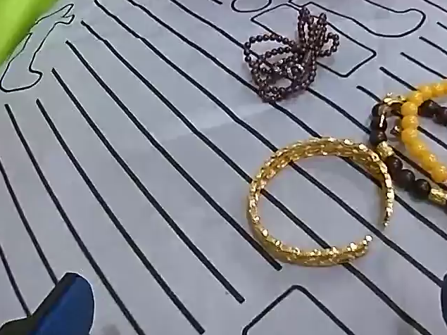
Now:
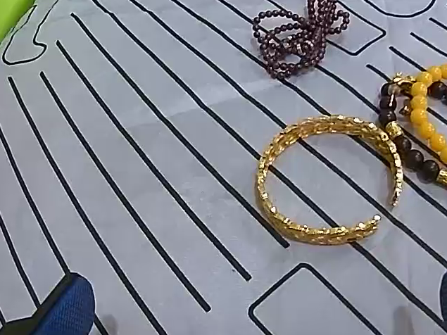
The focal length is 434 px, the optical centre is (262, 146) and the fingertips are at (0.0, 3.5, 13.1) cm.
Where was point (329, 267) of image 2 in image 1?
[322, 288]
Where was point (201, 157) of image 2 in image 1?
[194, 181]
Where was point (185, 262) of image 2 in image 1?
[179, 285]
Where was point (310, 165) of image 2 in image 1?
[301, 188]
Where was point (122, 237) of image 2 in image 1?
[117, 262]
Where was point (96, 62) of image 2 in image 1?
[90, 89]
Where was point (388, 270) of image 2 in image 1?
[381, 290]
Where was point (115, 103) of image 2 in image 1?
[109, 129]
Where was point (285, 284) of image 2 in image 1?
[278, 306]
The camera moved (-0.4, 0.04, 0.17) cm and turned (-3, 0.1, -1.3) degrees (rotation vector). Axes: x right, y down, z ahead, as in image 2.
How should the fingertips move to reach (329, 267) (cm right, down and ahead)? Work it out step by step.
Same point in image 1: (322, 288)
Lens distortion: small
Without the rotation = (322, 288) rotated by (3, -0.1, 1.3) degrees = (317, 265)
Disparity in x = 317 - 329 = -12 px
Pixels from centre = 317 - 262 = 55 px
Depth = (focal length * move right - pixels from centre * move ahead) / disparity = (434 * (-0.4) - 55 * 0.17) / (-12) = (-173.6 - 9.35) / (-12) = -182.95 / (-12) = 15.2 cm
Right of the camera ≈ 2.4 cm
Down from the camera ≈ 4.4 cm
Offset = (right, down, depth) - fingertips = (2.4, 4.4, 15.2) - (0.0, 3.5, 13.1) = (2.4, 0.9, 2.1) cm
Between the fingers? no
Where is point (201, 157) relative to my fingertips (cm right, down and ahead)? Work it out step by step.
Same point in image 1: (194, 181)
Lens distortion: small
Without the rotation = (194, 181) rotated by (3, -0.1, 1.3) degrees = (193, 157)
Disparity in x = 193 - 201 = -8 px, too small to triangulate
Depth by eye ≈ 18.6 cm
Right of the camera = (x - centre x) * depth / focal length = (201 - 262) * 18.6 / 434 = -2.6 cm
Down from the camera = (y - centre y) * depth / focal length = (157 - 146) * 18.6 / 434 = 0.5 cm
Offset = (right, down, depth) - fingertips = (-2.6, 0.5, 18.6) - (0.0, 3.5, 13.1) = (-2.6, -3.0, 5.5) cm
Between the fingers? no
